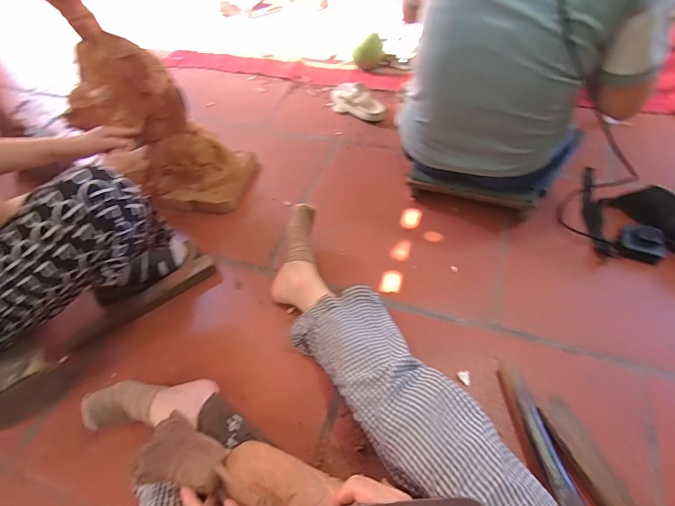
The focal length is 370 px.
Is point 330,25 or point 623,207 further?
point 330,25

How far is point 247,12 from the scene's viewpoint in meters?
1.738

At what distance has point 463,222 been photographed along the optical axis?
89.7 centimetres

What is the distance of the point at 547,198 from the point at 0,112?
1.478 m

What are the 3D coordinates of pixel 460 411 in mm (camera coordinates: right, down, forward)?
(169, 219, 515)

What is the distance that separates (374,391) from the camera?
576 millimetres

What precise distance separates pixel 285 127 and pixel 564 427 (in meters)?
1.066

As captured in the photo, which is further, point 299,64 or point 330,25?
point 330,25

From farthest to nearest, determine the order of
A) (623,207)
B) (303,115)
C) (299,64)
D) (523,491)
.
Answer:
1. (299,64)
2. (303,115)
3. (623,207)
4. (523,491)

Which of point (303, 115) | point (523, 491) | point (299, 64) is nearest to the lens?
point (523, 491)

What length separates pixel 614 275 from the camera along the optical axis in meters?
0.792

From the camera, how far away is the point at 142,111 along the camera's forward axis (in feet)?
2.951

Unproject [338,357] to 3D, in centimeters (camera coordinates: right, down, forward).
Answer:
(0.2, 18.3, 65.6)

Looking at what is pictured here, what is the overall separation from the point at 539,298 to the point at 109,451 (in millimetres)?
871

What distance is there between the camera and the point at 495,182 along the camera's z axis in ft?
2.875

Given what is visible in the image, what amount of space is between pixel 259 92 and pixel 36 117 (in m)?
0.869

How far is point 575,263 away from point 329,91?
36.59 inches

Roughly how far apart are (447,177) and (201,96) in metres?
0.954

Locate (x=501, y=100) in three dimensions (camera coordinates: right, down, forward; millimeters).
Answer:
(277, -257, 630)

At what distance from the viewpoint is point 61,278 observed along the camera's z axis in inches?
21.85

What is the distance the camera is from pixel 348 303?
719 millimetres

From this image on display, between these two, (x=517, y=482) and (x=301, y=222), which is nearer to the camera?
(x=517, y=482)

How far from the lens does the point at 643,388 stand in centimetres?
66.6
